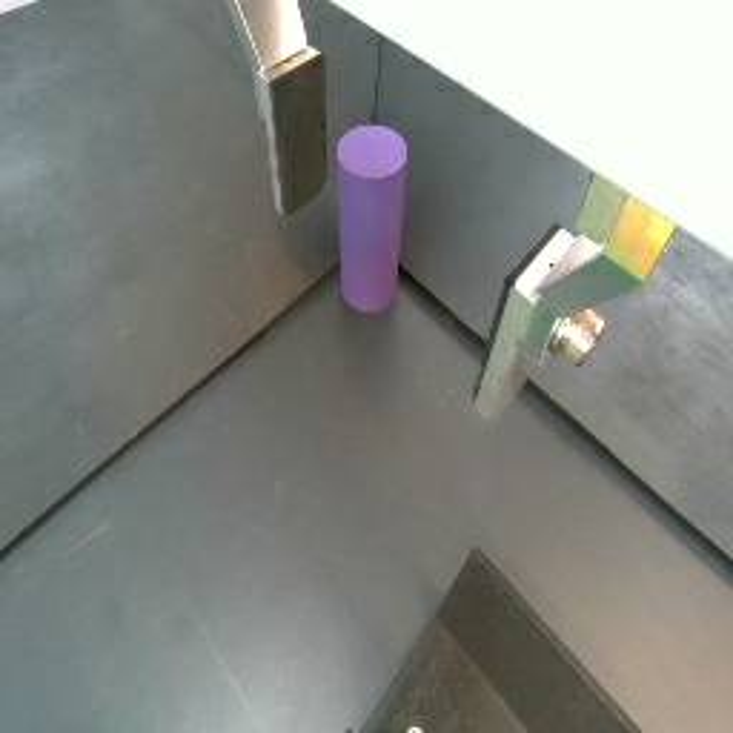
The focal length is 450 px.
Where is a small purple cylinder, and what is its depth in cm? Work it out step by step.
Position in the image: (373, 219)
Opposite edges: (339, 217), (402, 217)
Size in the image = 402 - 339 = 63 px
Physical size: about 4.6 cm
Depth = focal length * physical size / size in the image = 450 * 4.6 / 63 = 32.9 cm
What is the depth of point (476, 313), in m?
0.356
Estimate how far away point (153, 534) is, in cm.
29.1
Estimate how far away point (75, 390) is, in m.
0.296
